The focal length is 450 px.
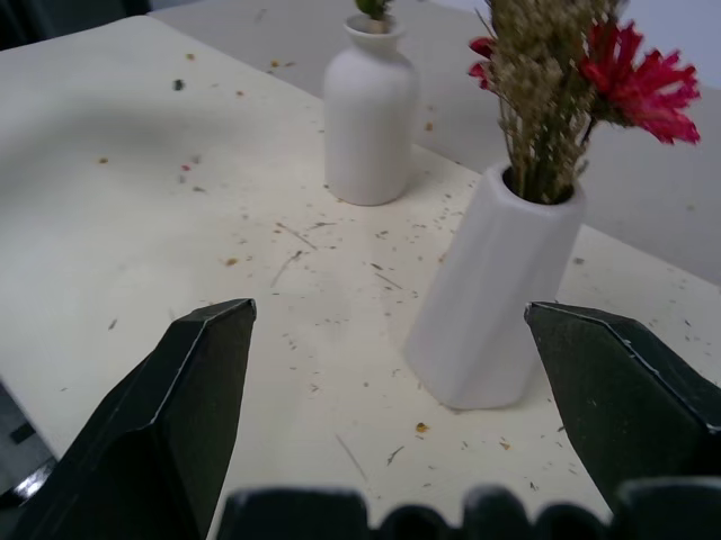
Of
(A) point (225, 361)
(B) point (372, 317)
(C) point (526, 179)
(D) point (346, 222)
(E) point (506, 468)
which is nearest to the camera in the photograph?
(A) point (225, 361)

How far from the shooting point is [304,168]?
42.9 centimetres

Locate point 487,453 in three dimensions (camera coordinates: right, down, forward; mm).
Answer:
(74, 104, 248)

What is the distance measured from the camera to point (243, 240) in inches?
14.11

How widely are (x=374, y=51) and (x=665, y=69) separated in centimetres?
21.6

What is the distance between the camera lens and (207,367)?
0.240ft

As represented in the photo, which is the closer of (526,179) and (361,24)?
(526,179)

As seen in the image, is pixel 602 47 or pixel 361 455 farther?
pixel 361 455

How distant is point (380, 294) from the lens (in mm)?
326

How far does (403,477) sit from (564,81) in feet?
0.663

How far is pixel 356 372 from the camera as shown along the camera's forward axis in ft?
0.917

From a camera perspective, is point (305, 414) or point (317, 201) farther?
point (317, 201)

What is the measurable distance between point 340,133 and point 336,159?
0.026m

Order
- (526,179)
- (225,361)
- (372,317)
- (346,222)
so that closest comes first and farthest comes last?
(225,361)
(526,179)
(372,317)
(346,222)

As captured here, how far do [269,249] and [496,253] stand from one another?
208 mm

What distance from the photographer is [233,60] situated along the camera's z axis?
586 millimetres

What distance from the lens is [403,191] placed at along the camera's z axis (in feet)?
1.353

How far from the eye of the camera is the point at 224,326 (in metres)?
0.083

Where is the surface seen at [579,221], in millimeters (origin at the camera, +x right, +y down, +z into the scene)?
(92, -19, 181)

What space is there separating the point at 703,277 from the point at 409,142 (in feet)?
0.852

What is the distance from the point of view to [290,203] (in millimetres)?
393

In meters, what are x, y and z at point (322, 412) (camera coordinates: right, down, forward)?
(-0.019, 0.085, 0.261)

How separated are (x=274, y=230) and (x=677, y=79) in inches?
11.21
